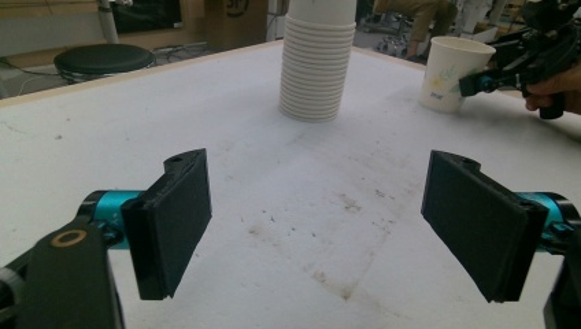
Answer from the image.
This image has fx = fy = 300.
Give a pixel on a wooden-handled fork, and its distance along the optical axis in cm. no wooden-handled fork visible
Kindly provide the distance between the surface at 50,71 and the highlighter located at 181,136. no highlighter in this image
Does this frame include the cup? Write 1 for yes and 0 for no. 1
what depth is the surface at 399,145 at 31 centimeters
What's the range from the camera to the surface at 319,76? 30 centimeters
